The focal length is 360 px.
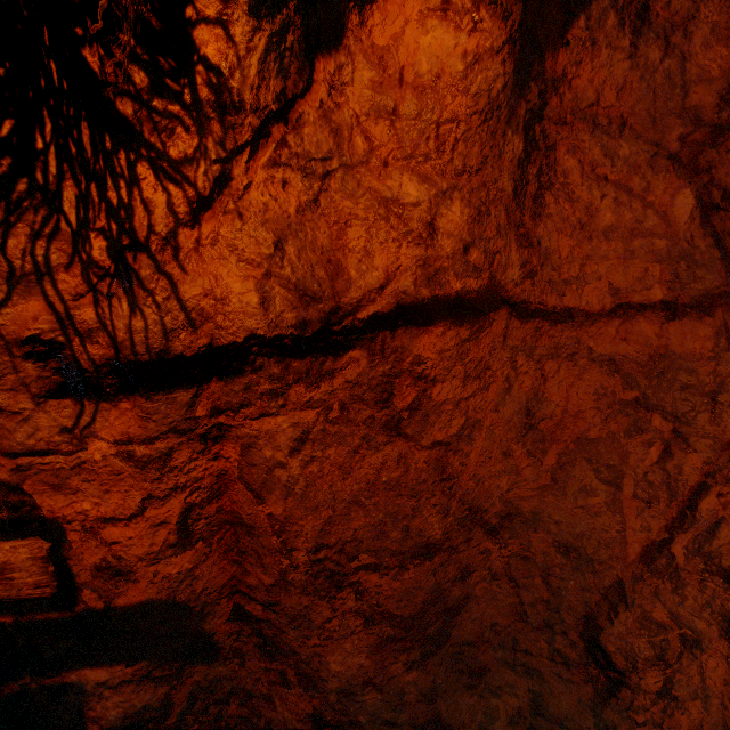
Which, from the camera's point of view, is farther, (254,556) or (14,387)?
(254,556)

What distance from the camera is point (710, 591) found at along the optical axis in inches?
73.8

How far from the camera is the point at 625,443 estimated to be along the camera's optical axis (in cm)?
191

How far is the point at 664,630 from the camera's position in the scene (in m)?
1.86

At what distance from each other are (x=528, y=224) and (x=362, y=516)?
5.15 feet

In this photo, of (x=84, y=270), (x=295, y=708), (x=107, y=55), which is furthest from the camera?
(x=295, y=708)

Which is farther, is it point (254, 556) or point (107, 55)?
point (254, 556)

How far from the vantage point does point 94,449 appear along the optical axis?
4.71 ft

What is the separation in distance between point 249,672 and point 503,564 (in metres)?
1.40

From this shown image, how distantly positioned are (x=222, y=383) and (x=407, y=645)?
1.52 meters

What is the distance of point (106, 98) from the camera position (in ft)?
3.91

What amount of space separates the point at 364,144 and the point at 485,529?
1.91m

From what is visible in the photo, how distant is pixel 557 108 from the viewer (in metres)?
1.69

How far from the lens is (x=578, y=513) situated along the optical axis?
1.92 metres

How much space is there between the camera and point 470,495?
5.84 ft

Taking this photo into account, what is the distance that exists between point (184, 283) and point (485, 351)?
4.19 feet

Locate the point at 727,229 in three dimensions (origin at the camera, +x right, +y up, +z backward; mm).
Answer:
(1796, 670, -1811)

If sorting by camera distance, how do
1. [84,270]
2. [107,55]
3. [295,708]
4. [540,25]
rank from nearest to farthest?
[107,55]
[84,270]
[540,25]
[295,708]

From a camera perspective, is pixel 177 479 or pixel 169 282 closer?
pixel 169 282

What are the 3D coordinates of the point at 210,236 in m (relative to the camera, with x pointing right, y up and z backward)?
(-0.56, 0.46, -1.32)

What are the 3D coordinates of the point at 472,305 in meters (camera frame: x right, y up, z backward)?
(0.47, 0.26, -1.59)

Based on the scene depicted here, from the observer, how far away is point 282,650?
1.75 metres

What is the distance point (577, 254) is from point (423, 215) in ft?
2.83
